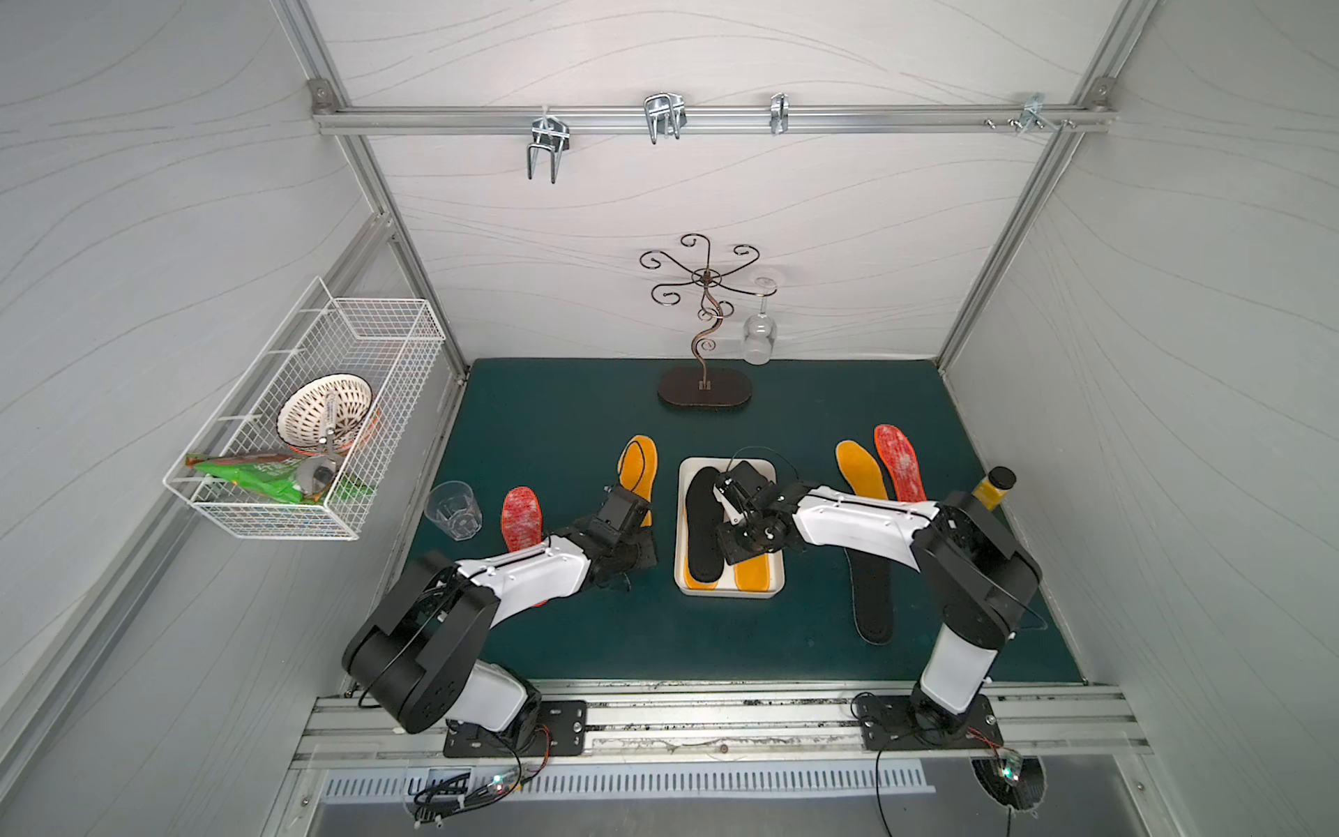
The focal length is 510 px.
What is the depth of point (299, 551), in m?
0.744
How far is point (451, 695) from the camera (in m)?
0.453
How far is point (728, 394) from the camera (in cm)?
117.8
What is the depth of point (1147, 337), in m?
0.744
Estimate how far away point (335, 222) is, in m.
0.846
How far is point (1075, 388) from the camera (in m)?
0.861
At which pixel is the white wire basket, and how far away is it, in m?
(304, 441), 0.656 m
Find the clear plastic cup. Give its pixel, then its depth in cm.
(452, 505), 95.7 cm
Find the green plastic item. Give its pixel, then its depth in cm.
(280, 476), 56.2 cm
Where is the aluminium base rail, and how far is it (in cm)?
(826, 724), 76.9 cm
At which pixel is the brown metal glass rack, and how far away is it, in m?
(683, 388), 1.176 m
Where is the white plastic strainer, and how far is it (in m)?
(326, 412), 0.653 m
